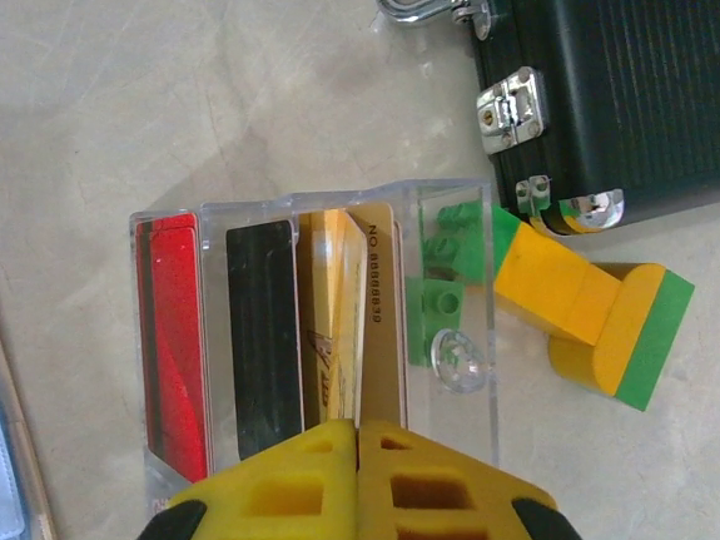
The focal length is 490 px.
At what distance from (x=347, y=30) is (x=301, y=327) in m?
0.141

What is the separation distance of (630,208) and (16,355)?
0.235 m

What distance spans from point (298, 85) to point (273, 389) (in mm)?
129

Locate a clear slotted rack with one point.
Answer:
[456, 276]

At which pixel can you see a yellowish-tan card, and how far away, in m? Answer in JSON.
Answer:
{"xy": [375, 295], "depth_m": 0.125}

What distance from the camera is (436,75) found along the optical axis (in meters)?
0.225

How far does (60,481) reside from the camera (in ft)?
0.619

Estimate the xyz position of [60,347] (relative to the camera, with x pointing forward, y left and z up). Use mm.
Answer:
(187, 116, -30)

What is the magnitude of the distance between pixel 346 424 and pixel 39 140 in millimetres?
170

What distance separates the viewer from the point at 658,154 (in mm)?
178

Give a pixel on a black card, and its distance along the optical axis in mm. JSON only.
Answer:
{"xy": [264, 338], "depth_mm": 151}

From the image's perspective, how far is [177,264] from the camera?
0.160m

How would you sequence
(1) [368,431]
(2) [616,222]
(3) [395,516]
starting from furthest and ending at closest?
(2) [616,222] → (1) [368,431] → (3) [395,516]

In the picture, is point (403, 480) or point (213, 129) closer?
point (403, 480)

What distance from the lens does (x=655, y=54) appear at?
176 mm

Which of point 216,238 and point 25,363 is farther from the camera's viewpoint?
point 25,363

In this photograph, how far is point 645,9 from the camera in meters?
0.175

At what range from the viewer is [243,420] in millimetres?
163

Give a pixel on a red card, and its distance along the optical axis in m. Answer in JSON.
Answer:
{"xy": [170, 338], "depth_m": 0.166}

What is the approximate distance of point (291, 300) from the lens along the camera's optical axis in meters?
0.139

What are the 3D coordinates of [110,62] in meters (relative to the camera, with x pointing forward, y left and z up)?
(0.189, 0.098, 0.082)
